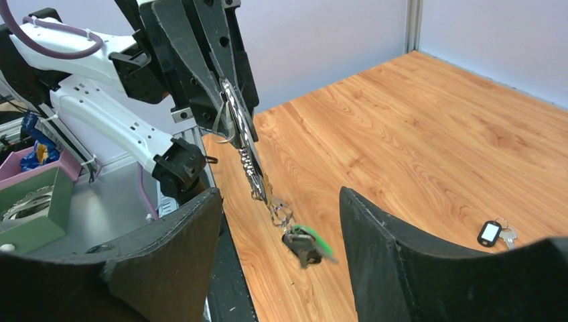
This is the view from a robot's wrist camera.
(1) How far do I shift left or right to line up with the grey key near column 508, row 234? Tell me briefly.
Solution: 13.3 in to the right, more or less.
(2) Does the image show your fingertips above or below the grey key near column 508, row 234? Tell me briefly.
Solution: The fingertips appear above the grey key near column 508, row 234 in the image.
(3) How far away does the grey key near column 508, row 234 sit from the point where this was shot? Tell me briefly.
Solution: It's 16.4 in away.
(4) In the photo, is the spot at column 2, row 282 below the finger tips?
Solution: Yes.
